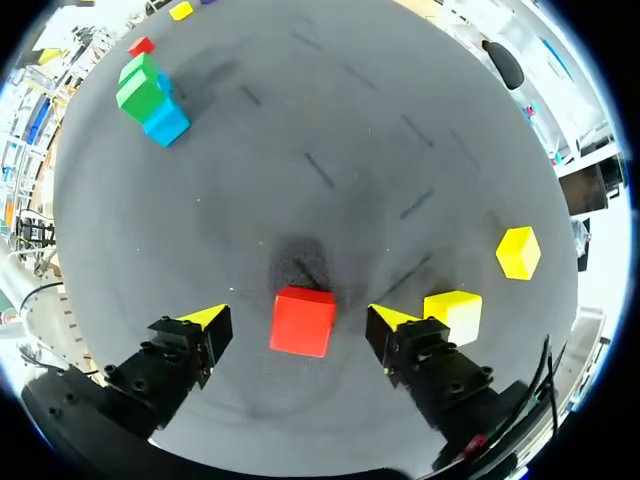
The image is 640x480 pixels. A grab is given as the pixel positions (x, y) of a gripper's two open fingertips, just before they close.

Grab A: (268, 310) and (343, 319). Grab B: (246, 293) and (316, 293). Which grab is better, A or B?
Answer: A

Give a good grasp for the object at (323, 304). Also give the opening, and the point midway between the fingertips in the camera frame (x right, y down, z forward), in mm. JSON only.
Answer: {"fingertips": [[262, 306], [347, 320]], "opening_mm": 53, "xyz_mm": [-1, 49, 120]}

